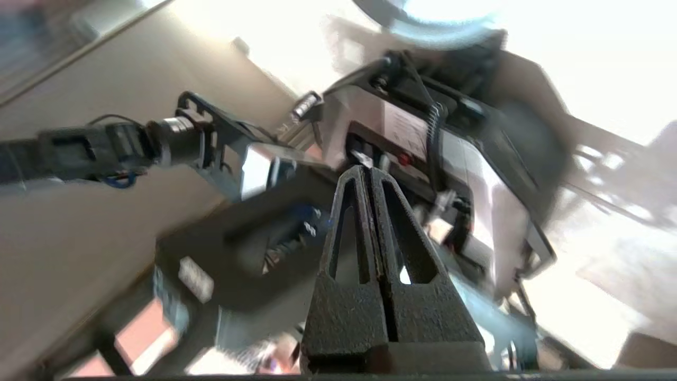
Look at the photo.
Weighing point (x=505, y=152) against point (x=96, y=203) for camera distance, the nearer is point (x=505, y=152).
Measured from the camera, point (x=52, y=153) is 46 cm away.
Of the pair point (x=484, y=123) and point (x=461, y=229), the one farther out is point (x=461, y=229).
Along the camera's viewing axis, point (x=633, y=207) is 65 cm out.
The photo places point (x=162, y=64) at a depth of 119 cm.
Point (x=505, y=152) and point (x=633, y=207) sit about 36 cm from each other.
